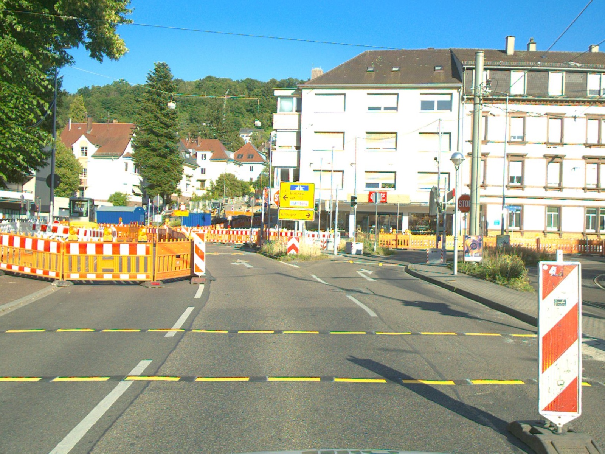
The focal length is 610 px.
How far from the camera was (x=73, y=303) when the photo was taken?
11840mm

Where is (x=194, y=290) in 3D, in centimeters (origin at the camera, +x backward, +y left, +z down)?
(-1433, 251, 141)

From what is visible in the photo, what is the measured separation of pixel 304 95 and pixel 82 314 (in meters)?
41.3

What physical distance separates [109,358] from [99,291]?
7198 mm

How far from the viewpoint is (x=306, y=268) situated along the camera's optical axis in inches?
858

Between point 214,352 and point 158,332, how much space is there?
1702 millimetres

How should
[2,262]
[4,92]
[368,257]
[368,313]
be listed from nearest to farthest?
[368,313] → [4,92] → [2,262] → [368,257]

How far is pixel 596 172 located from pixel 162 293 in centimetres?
4299

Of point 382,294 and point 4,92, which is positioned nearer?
point 382,294

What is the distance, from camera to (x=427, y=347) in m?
7.90

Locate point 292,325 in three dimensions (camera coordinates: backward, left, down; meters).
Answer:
(-9.36, 0.15, 1.43)

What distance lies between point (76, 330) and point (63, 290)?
5.84 m

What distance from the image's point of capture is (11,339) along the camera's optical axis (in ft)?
27.0

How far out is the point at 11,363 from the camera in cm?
687

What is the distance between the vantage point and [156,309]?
11142mm

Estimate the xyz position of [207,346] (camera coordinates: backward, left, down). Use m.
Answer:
(-7.82, 1.21, 1.45)

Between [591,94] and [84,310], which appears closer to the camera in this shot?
[84,310]

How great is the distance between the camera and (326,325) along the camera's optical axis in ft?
31.0

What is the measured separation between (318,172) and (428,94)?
10.6 m

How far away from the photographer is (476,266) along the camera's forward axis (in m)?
19.8

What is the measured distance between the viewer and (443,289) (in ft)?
50.6

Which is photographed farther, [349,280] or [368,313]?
[349,280]

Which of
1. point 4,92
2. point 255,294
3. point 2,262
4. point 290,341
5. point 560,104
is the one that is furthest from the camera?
point 560,104
